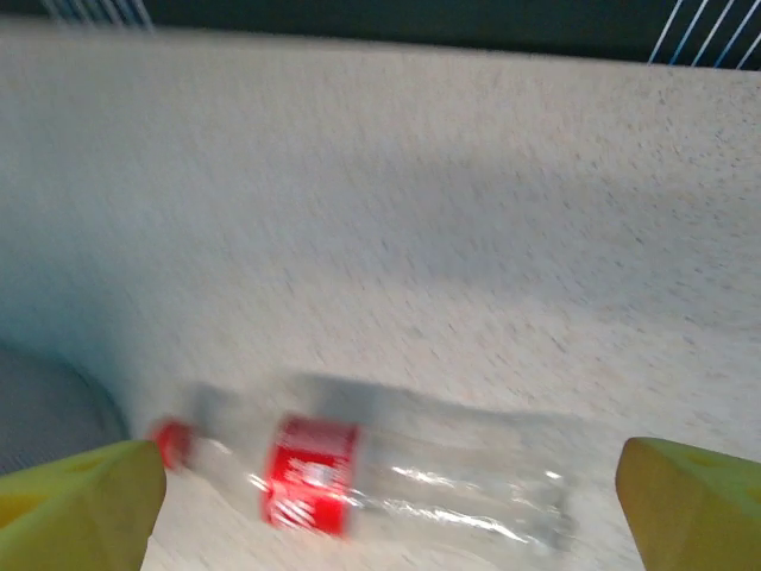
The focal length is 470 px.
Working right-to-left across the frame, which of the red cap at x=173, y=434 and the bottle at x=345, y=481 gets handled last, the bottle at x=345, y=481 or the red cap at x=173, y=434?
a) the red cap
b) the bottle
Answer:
a)
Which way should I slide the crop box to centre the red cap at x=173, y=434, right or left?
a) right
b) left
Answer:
b)
